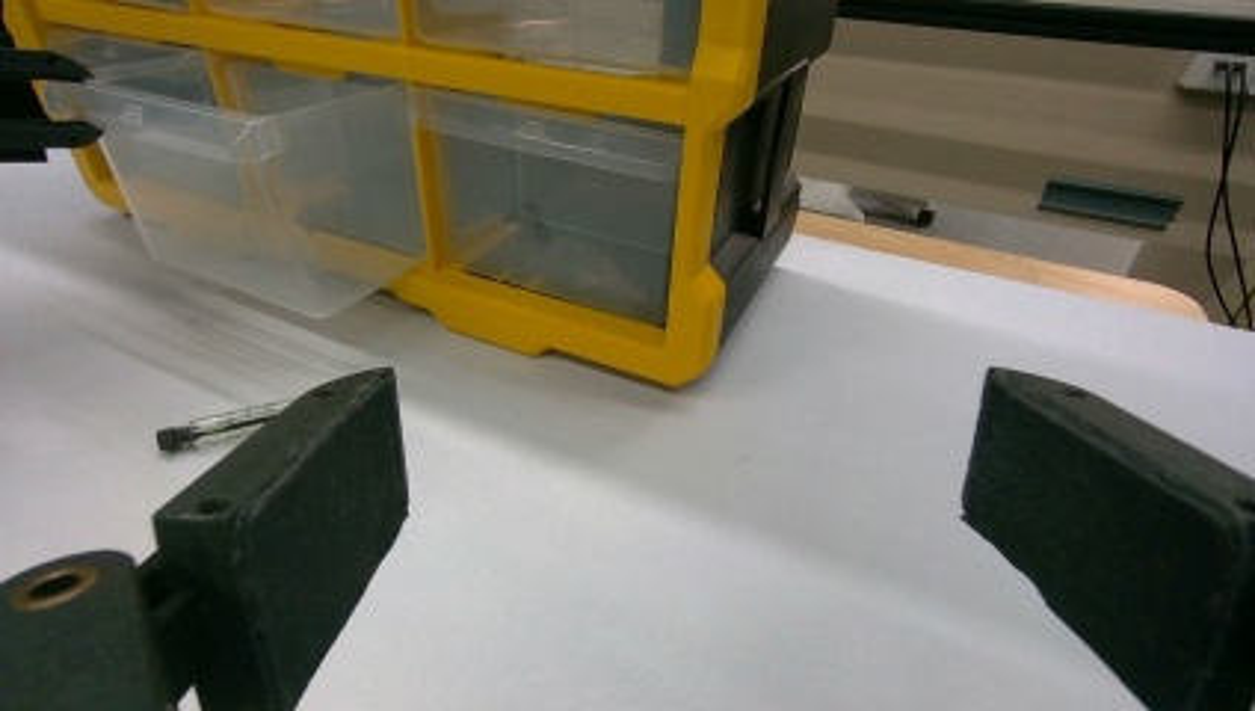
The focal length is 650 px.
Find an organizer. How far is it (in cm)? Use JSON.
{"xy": [507, 158], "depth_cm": 25.7}
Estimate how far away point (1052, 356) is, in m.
0.298
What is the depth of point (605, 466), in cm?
23.1
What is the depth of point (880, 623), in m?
0.182
